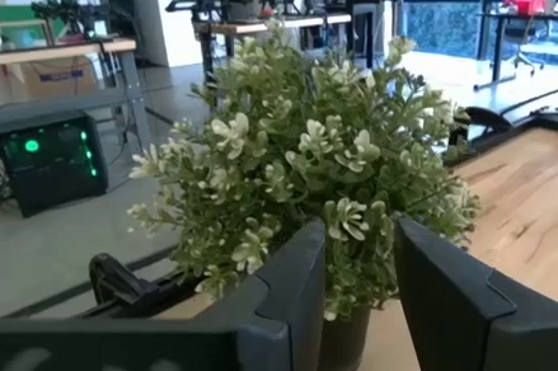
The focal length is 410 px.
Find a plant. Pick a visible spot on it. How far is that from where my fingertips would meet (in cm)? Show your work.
Where the fingertips would meet: pixel (357, 239), depth ~ 11.0 cm
Plant: pixel (315, 175), depth ~ 18.8 cm
Forward = object depth - fingertip depth = 18.8 - 11.0 = 7.8 cm
Right of the fingertips ~ -1.2 cm
Down from the fingertips ~ -1.5 cm
Straight-line distance = sqrt(forward**2 + right**2 + down**2) = sqrt(7.8**2 + (-1.2)**2 + (-1.5)**2) = 8.0 cm
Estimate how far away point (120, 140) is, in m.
3.15
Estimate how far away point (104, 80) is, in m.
2.85
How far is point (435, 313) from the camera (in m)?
0.08
